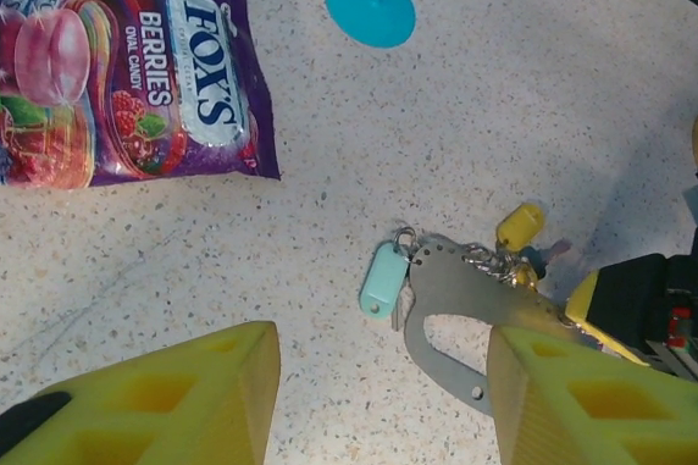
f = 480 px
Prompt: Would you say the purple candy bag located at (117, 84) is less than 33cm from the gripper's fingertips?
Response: Yes.

